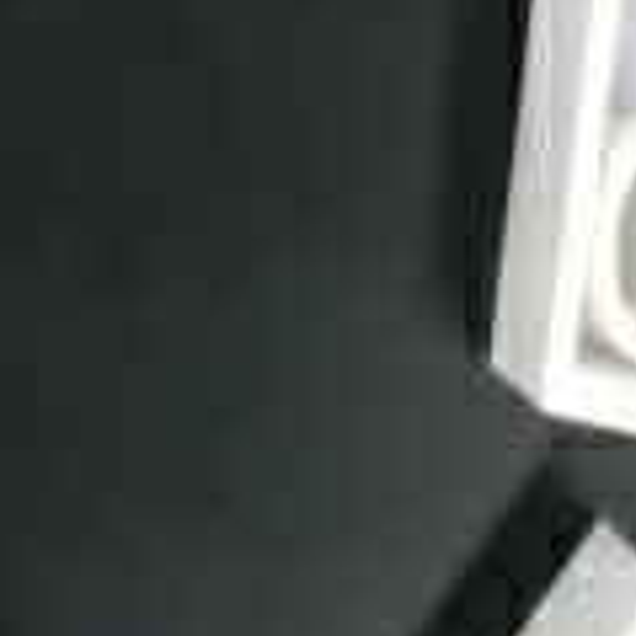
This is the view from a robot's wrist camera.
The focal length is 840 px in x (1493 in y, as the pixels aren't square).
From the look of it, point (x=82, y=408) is 20.6 centimeters from the camera.
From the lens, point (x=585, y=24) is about 19.6 centimeters away.
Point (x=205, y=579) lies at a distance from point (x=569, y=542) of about 9.9 centimeters.
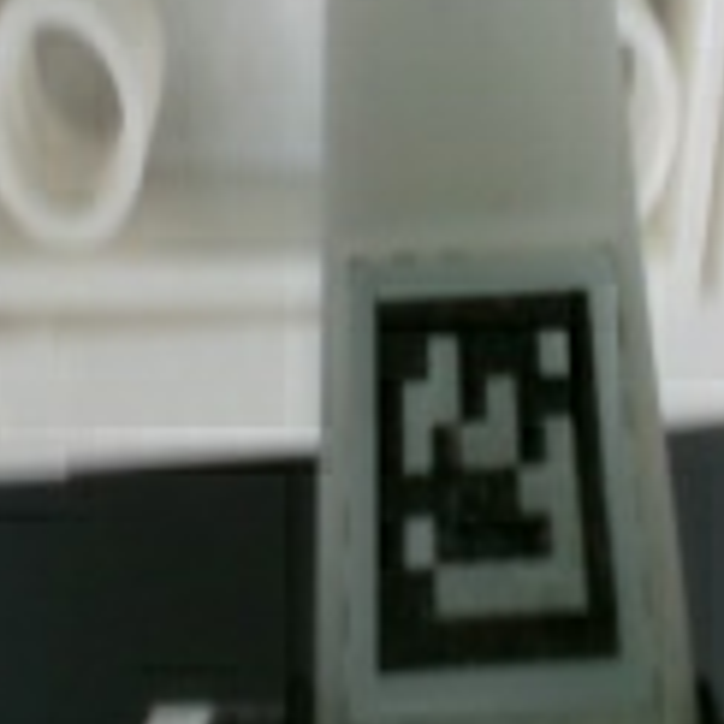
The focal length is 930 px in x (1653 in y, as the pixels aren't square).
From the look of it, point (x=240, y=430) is 22.0 centimeters from the camera.
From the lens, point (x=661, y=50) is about 19.9 centimeters away.
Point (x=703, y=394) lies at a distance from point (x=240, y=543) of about 12.6 centimeters.
